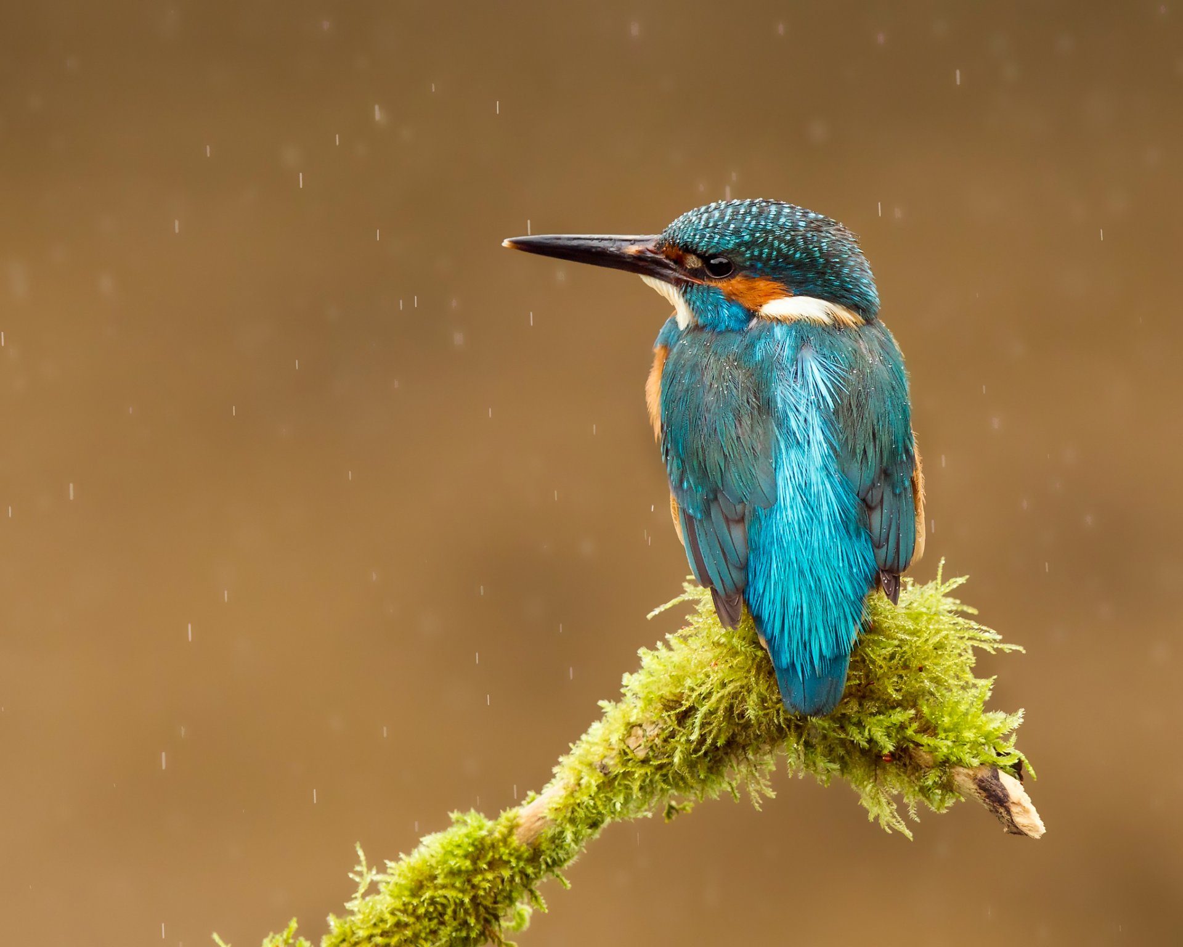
<question>The bird seen at (776, 426): less than 700 millimetres from camera? Yes or no?</question>
<answer>yes</answer>
<question>camera to the point at (709, 640) distance pls
Roughly is fine.</question>
<answer>370 millimetres</answer>
<question>Estimate the real-world distance between the point at (709, 640) and the point at (801, 660). Roughly is fine.</question>
<answer>36 millimetres</answer>
<question>Tell me the distance from the viewpoint to the point at (721, 476). Roughly is fine.</question>
<answer>366 millimetres</answer>
<question>Give me the range from the camera to the point at (830, 581). Roughly is fine.</question>
<answer>346 millimetres</answer>
<question>What is the distance between the camera and the point at (801, 660)? Roughly is fine.</question>
<answer>338 millimetres</answer>
<question>Quick check: how far is the point at (830, 581) from the bird seen at (776, 426)? Roughly is fine.</question>
<answer>39 millimetres</answer>
